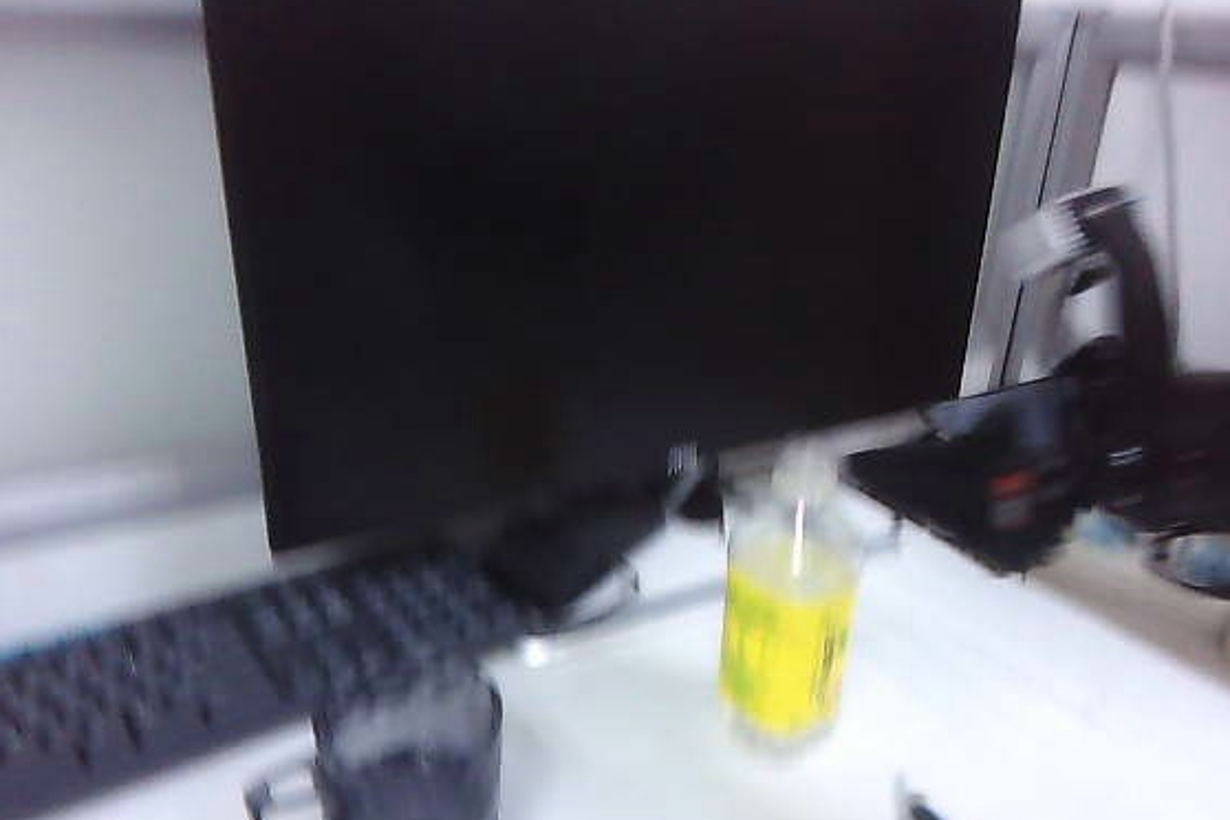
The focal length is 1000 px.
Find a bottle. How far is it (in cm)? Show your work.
Pixel: (794, 545)
Edge pixels: (727, 588), (853, 596)
Size in the image = sqrt((853 - 727)^2 + (596 - 588)^2) = 126 px
Physical size ≈ 6.3 cm
Depth = focal length * physical size / size in the image = 1000 * 6.3 / 126 = 50.0 cm
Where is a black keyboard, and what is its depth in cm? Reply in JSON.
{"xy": [29, 732], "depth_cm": 49.5}
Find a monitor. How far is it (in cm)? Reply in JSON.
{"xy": [587, 203], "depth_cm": 56.2}
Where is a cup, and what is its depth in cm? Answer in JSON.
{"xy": [402, 777], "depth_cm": 37.7}
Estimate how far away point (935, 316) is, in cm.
74.8
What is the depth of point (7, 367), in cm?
54.0
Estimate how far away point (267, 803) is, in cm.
38.6
